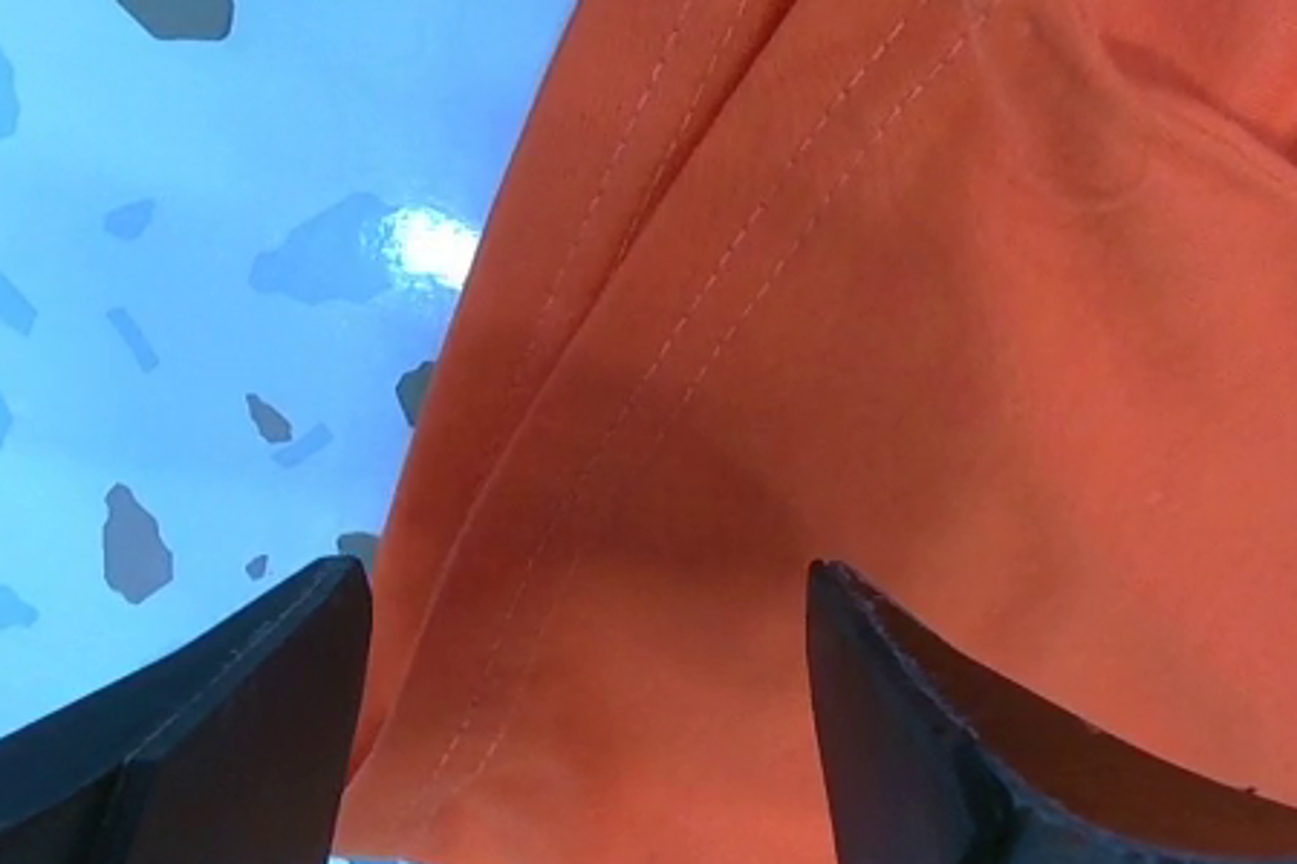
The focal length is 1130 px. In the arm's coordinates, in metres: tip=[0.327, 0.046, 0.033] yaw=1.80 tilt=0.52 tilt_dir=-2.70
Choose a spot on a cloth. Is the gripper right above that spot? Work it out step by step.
Cloth: pixel (1021, 212)
Spot straight below the gripper: (602, 525)
Gap right in the picture ≈ 0.055 m
Gap up in the picture ≈ 0.047 m
Picture right, in the arm's axes = (cos(yaw), sin(yaw)) = (cos(1.80), sin(1.80)) = (-0.227, 0.974)
Picture up, in the arm's axes = (-sin(yaw), cos(yaw)) = (-0.974, -0.227)
Move = gap right × picture right + gap up × picture up = 0.055 × (-0.227, 0.974) + 0.047 × (-0.974, -0.227) = (-0.058, 0.043) m
Target = tip + move = (0.327, 0.046) + (-0.058, 0.043) = (0.269, 0.089) m
Length of the move = √((-0.058)² + 0.043²) = 0.072 m
Lined up (within 0.02 m)? 0.072 ≥ 0.02, so no
